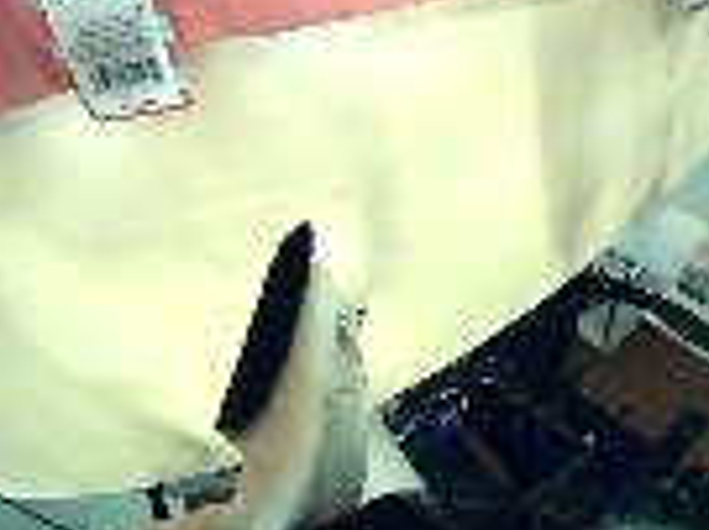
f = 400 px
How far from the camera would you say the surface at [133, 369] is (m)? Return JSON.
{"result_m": 0.248}
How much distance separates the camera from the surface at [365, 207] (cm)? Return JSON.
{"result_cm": 22.7}
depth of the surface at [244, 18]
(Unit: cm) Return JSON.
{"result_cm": 11.1}
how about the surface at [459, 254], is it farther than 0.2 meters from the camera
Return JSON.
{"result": true}
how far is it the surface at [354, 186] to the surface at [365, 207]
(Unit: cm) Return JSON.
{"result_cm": 1.7}
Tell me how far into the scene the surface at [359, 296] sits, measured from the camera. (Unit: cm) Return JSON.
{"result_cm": 27.4}
